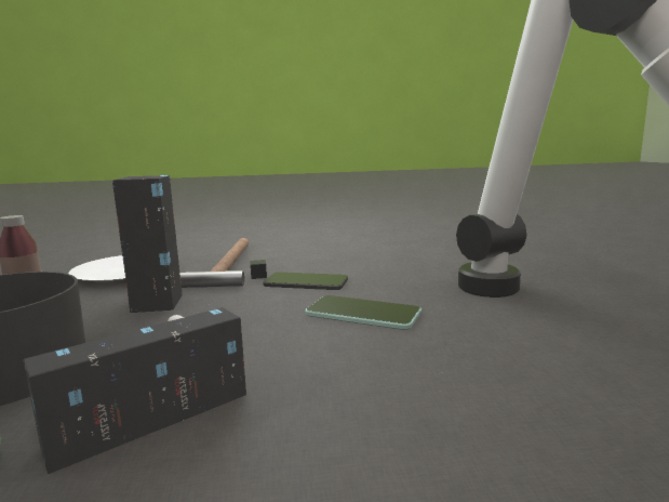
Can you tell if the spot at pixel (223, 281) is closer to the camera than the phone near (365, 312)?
no

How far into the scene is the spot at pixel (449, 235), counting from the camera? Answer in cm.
120.1 cm

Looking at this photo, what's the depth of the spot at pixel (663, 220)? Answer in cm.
132.9 cm

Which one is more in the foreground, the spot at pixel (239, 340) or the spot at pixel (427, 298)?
the spot at pixel (239, 340)

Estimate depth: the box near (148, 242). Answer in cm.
68.1 cm

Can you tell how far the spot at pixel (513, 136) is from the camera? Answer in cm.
65.6 cm

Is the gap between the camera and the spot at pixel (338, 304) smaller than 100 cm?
yes

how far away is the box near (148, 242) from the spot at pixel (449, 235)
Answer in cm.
77.6 cm

